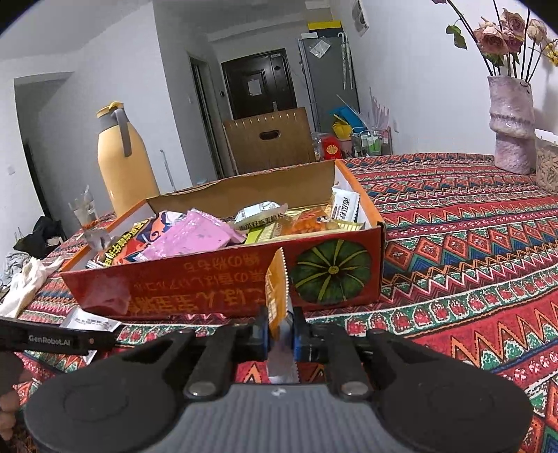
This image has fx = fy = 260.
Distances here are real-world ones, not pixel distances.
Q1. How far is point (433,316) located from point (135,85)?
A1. 326.1 cm

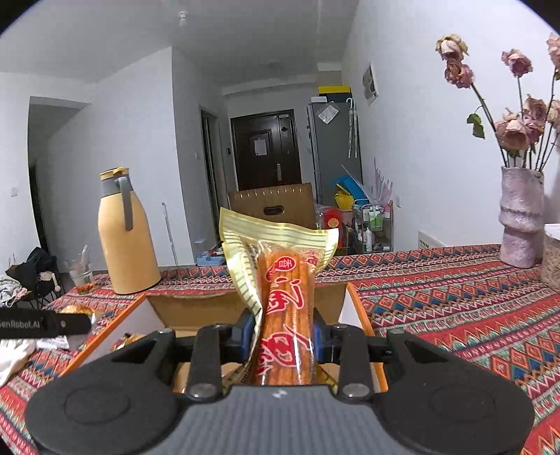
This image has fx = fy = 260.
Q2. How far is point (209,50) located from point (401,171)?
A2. 283.7 cm

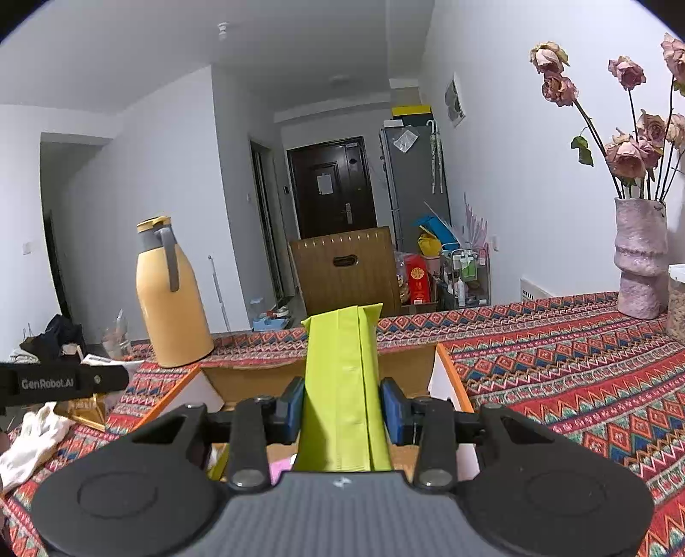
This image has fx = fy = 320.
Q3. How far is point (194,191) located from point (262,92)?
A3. 185.1 cm

